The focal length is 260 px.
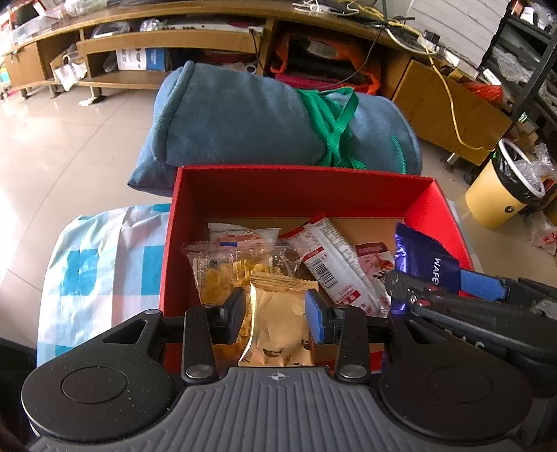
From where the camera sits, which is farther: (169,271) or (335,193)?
(335,193)

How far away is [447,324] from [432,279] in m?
0.086

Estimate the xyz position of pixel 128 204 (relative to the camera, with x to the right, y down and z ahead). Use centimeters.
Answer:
(-38.4, -7.9, 58.7)

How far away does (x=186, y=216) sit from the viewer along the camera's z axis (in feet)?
0.752

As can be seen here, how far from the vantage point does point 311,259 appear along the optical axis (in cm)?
25.9

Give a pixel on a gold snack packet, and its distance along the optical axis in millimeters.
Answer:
(279, 320), 173 millimeters

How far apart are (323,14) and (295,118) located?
55.8 centimetres

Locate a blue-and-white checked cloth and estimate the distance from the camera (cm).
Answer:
(104, 261), 23.4 cm

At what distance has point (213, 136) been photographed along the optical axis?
23.7cm

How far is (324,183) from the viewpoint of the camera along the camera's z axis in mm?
261

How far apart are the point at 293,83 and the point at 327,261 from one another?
2.092ft

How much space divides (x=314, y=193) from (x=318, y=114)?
12.0cm

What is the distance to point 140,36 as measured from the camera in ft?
1.788

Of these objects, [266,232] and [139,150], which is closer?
[266,232]

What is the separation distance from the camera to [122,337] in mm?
75

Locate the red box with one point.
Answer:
(299, 181)

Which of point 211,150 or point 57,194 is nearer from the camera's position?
point 211,150

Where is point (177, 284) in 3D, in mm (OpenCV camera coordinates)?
(-78, 38, 189)

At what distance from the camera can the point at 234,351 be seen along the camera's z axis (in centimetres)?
18.0

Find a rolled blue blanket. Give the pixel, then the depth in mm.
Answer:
[265,118], 269 mm

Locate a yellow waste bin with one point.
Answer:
(505,195)

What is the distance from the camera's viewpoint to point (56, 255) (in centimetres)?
22.8
